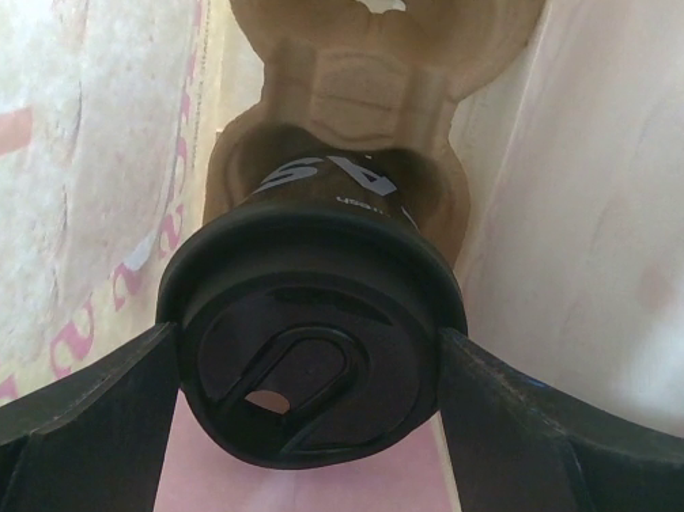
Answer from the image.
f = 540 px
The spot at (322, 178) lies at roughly 0.166m from the camera.
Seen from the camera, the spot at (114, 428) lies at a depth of 0.096m.
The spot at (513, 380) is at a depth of 0.103m.
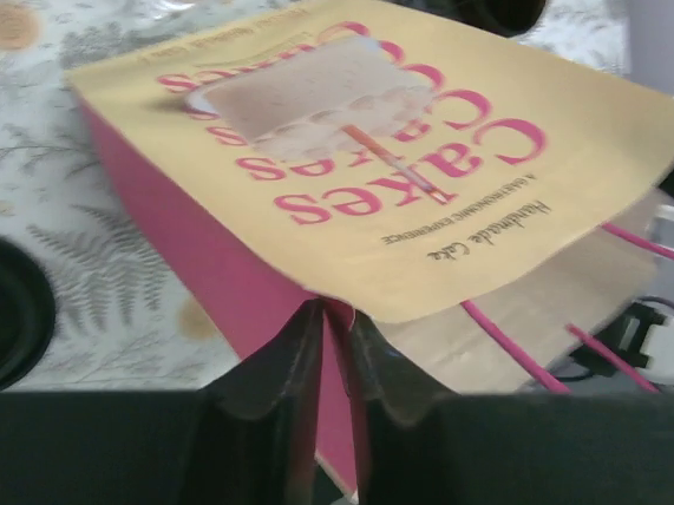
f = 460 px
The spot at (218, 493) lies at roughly 0.043m from the camera.
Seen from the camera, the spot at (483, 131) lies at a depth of 0.217m.
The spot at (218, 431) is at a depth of 0.040m.
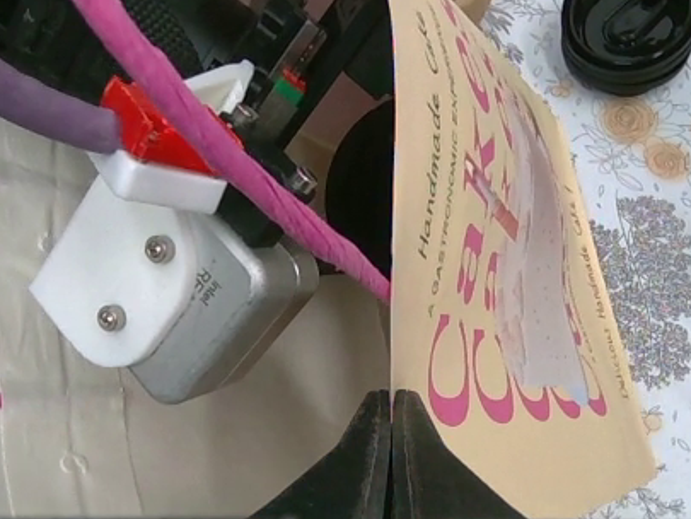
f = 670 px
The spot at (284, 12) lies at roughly 0.177m from the camera.
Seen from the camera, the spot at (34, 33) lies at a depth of 0.184m.
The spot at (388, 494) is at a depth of 0.088m.
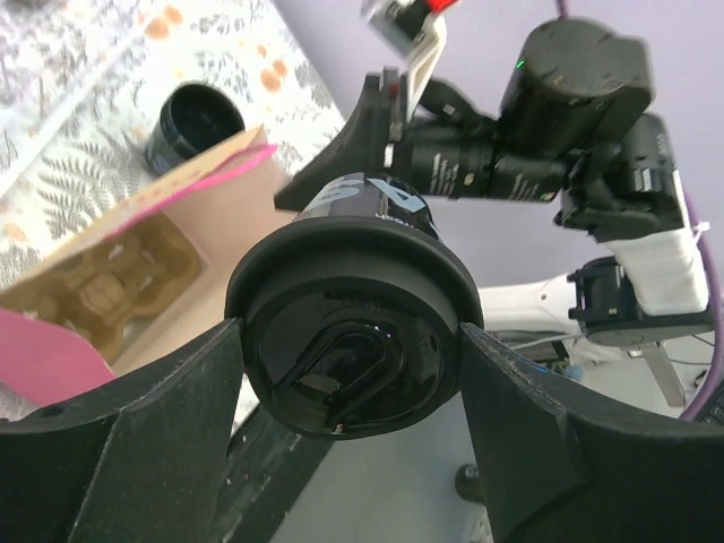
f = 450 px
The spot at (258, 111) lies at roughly 0.680m from the camera.
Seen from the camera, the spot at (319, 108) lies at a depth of 0.776m.
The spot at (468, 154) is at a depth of 0.290m.
